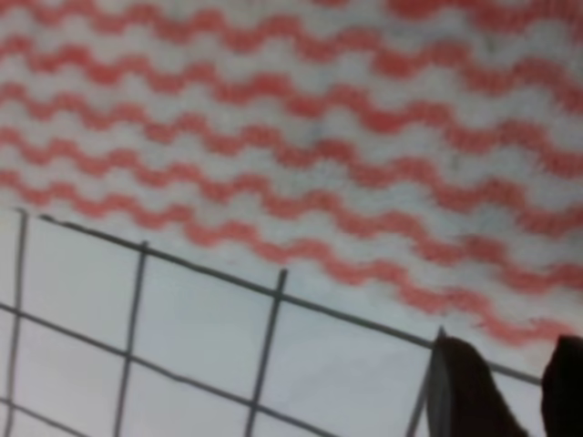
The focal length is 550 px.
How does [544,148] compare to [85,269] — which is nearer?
[544,148]

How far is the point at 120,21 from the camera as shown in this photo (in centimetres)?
16.9

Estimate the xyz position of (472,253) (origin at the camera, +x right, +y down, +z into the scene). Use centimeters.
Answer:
(5.3, 0.5, 15.5)

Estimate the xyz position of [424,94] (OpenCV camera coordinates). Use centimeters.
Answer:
(3.8, -3.7, 14.8)

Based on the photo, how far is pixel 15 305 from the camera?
0.691 feet

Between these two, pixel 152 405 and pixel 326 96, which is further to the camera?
pixel 152 405

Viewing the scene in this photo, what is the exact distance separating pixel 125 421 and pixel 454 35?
0.562 ft

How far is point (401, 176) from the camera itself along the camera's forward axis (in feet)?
0.507

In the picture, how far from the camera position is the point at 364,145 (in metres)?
0.155

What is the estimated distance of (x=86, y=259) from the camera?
0.195 meters

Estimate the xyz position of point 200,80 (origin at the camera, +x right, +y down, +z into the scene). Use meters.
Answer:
(-0.024, -0.046, 0.165)

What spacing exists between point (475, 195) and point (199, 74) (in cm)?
8.6

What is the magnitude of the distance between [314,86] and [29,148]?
0.335 ft

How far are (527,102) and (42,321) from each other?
17.8 centimetres

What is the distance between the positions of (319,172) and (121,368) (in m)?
0.105

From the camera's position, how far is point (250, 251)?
0.174m

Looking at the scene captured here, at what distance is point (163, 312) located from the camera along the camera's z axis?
19.1 centimetres

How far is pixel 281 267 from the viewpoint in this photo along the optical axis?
173 millimetres

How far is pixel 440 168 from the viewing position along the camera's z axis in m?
0.151
